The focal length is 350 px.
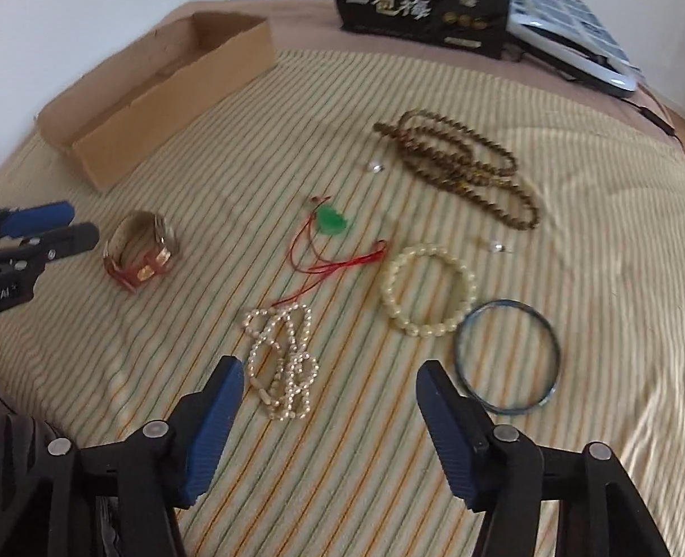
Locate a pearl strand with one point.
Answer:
(283, 364)

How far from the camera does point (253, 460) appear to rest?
15.8 cm

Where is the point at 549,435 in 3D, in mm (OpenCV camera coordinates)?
(116, 88, 155)

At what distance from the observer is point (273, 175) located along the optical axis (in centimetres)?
25.2

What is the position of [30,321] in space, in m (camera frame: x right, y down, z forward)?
(-0.255, 0.038, 0.198)

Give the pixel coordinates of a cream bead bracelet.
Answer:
[428, 297]

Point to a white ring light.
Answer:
(576, 48)

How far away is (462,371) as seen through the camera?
17.5cm

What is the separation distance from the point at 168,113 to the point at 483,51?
390mm

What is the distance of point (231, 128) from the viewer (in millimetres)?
285

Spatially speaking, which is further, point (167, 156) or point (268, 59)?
point (268, 59)

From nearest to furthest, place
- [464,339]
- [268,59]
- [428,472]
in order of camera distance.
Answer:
[428,472] → [464,339] → [268,59]

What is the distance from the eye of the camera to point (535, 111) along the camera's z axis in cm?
29.1

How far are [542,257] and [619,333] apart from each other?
0.080 m

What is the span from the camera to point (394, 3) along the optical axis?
34.6cm

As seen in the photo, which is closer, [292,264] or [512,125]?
[292,264]

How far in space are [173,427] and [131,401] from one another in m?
0.136

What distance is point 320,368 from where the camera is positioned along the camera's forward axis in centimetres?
18.3

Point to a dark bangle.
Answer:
(507, 356)

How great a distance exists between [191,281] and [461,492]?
0.197m

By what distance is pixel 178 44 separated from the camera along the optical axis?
359 mm
